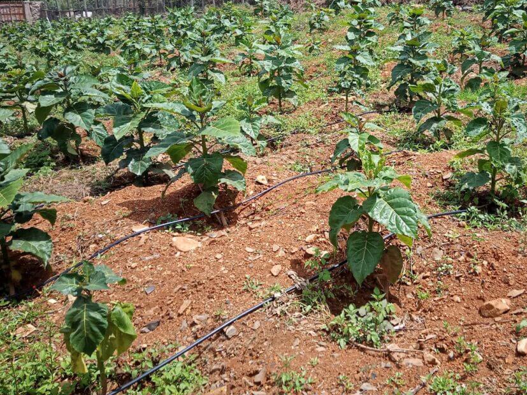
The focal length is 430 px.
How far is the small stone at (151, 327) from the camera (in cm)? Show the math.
Edge pixels: (140, 331), (160, 322)
True span ≈ 12.9 cm
Span in the image = √((160 - 140)² + (331 - 322)²) = 22 px
Distance from the camera = focal length × true span / span in the image = 430 × 12.9 / 22 = 252.1 cm
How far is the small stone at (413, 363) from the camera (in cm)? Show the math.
Edge pixels: (401, 362), (423, 362)
True span ≈ 10.7 cm
Span in the image = 423 - 401 = 22 px
Distance from the camera = focal length × true span / span in the image = 430 × 10.7 / 22 = 209.1 cm
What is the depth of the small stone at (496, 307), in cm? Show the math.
Edge pixels: (478, 312), (509, 303)
True span ≈ 17.9 cm
Span in the image = √((509 - 478)² + (312 - 303)²) = 32 px
Distance from the camera = focal length × true span / span in the image = 430 × 17.9 / 32 = 240.5 cm
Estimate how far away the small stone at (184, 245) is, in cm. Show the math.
Edge pixels: (171, 242), (201, 245)
True span ≈ 21.7 cm
Span in the image = √((201 - 171)² + (245 - 242)²) = 30 px
Distance from the camera = focal length × true span / span in the image = 430 × 21.7 / 30 = 311.0 cm
